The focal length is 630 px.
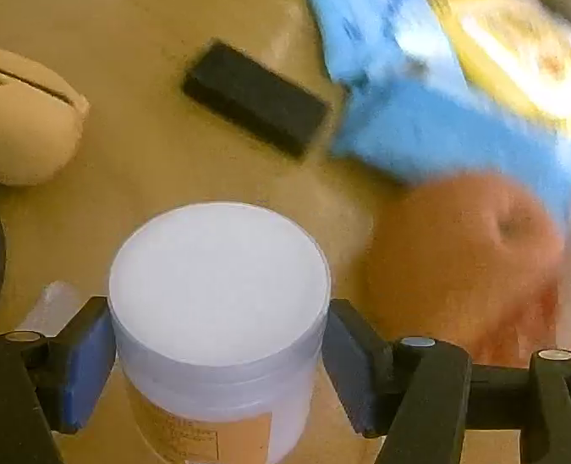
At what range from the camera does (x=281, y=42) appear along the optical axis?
343mm

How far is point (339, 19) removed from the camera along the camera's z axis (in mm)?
346

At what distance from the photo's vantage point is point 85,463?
199 millimetres

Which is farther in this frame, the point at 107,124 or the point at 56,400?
the point at 107,124

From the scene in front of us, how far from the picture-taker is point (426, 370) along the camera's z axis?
9.2cm

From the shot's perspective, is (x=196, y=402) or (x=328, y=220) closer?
(x=196, y=402)

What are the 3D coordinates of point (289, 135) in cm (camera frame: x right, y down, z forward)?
(0.2, -4.4, 29.0)

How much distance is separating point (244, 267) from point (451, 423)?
70 mm

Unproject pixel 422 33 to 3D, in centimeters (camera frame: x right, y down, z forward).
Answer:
(8.0, -11.1, 34.4)

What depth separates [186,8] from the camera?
33.4 centimetres

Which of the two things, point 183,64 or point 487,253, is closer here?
point 487,253

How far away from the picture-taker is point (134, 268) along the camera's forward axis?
0.443ft

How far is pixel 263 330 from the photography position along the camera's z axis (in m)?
0.126

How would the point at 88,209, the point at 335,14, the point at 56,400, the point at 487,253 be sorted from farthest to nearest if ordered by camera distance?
the point at 335,14 > the point at 88,209 > the point at 487,253 > the point at 56,400

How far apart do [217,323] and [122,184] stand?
0.151 metres

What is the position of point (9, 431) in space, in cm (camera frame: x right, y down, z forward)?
(-3.3, 2.5, 6.9)

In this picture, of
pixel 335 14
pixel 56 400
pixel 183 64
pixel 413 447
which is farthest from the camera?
pixel 335 14

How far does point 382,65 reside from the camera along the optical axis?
1.055ft

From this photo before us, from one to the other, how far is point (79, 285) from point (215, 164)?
0.086 m

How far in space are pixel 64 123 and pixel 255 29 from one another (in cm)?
15.3

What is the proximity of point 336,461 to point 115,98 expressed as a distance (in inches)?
7.39

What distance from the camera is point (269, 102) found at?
11.61 inches

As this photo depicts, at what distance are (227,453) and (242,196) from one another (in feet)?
0.500
